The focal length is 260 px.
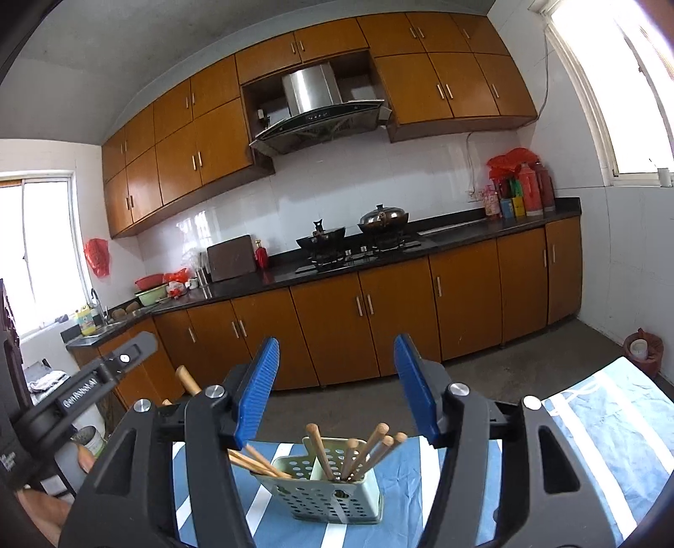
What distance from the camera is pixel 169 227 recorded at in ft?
6.734

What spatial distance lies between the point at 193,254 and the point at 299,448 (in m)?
2.026

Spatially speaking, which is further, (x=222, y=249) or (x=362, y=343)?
(x=222, y=249)

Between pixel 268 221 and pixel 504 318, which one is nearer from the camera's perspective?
pixel 504 318

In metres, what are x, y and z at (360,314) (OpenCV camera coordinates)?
(0.129, 0.223, 1.409)

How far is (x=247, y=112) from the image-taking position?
144.3cm

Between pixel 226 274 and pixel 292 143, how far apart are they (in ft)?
3.731

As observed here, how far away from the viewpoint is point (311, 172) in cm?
183.0

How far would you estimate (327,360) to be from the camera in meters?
1.500

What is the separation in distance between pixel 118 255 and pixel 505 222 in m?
3.189

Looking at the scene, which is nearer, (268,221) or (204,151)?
(204,151)

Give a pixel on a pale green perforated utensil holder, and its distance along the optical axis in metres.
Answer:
(332,488), 0.207 metres

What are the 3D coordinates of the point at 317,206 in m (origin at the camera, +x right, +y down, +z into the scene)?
(-0.143, -0.497, 1.876)

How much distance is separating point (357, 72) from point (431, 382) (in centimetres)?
216.5

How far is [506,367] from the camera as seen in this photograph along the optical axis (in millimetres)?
1224

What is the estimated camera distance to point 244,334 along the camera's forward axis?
1508 mm

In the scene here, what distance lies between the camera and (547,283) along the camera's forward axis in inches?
48.87

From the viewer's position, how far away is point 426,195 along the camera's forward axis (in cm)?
177.5
